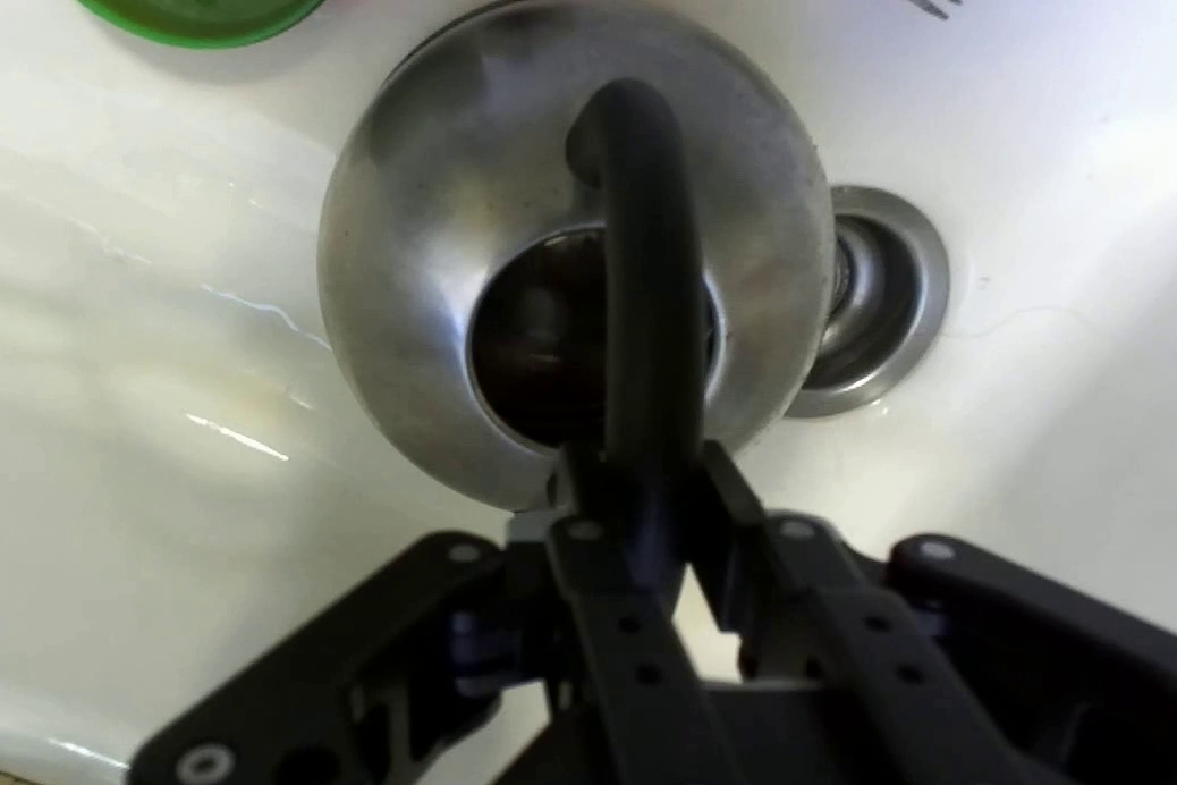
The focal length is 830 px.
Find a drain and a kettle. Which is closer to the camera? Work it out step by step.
Drain: at (891, 268), depth ≈ 37.6 cm
Kettle: at (473, 239), depth ≈ 20.1 cm
Compare the depths: 20.1 < 37.6
Closer: kettle
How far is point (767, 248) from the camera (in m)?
0.209
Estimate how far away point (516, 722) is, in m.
0.463
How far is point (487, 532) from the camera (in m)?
0.418
